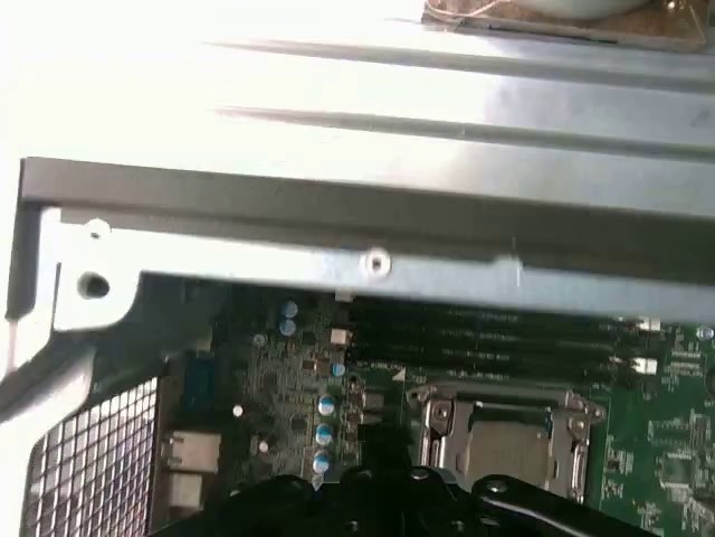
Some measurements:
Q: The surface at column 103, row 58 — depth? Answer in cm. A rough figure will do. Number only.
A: 24
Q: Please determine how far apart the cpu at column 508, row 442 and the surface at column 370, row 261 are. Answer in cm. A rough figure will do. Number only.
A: 18
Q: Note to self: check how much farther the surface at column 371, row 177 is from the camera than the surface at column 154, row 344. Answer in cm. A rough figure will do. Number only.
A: 11
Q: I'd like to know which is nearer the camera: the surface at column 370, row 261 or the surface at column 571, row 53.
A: surface at column 370, row 261
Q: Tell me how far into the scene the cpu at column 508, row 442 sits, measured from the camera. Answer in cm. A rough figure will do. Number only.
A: 22
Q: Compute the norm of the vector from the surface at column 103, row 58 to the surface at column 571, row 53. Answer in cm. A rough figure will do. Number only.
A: 26
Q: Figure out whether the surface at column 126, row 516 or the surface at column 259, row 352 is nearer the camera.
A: surface at column 126, row 516
